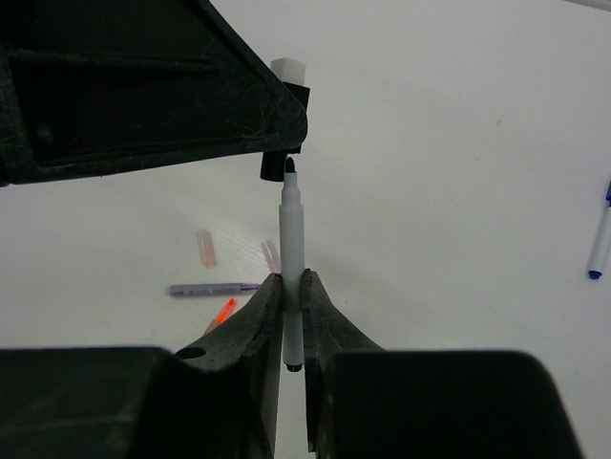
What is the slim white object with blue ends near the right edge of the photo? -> It looks like a marker pen.
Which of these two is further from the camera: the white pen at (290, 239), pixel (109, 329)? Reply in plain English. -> Of the white pen at (290, 239) and pixel (109, 329), the one sitting further away is pixel (109, 329).
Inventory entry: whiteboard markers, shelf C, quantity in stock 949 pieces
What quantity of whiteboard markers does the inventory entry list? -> 949 pieces
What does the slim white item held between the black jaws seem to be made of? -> It seems to be made of plastic.
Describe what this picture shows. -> A black gripper holds a slim white item with a dark tip above a pale surface, where several small colored objects lie scattered.
